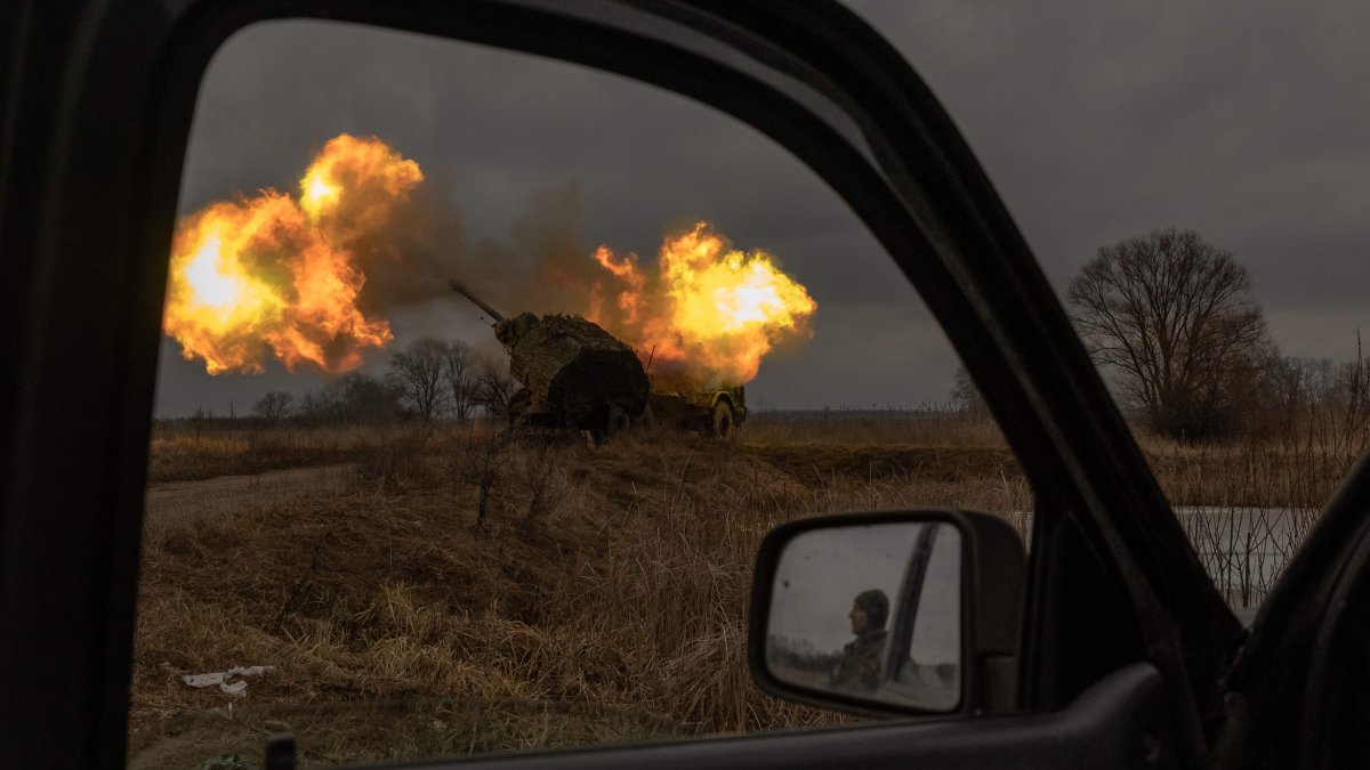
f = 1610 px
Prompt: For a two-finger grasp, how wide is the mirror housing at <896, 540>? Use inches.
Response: ~9.4 in

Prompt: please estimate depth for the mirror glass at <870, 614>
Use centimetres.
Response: ~145.2 cm

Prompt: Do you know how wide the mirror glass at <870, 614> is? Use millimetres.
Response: ~171 mm

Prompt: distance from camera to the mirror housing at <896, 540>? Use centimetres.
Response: ~146.1 cm

